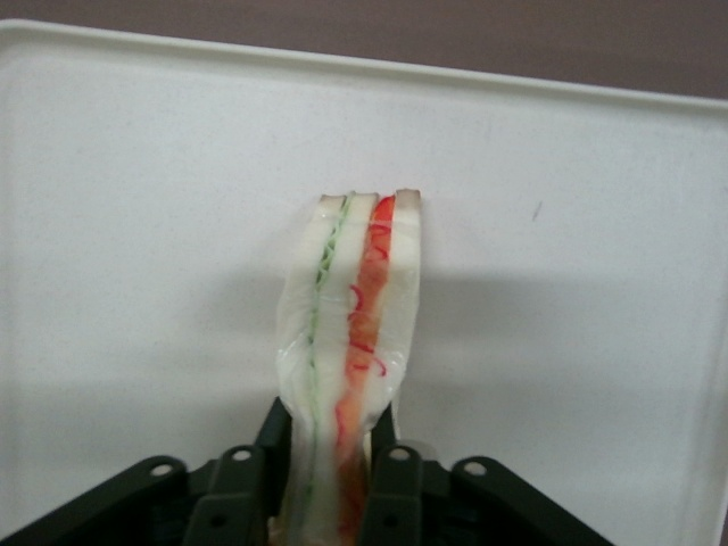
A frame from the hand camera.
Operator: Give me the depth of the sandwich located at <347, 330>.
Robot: 6 inches
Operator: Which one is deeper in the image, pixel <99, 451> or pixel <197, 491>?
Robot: Pixel <99, 451>
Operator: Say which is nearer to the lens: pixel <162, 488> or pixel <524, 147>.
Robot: Pixel <162, 488>
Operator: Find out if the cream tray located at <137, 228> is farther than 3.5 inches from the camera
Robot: Yes
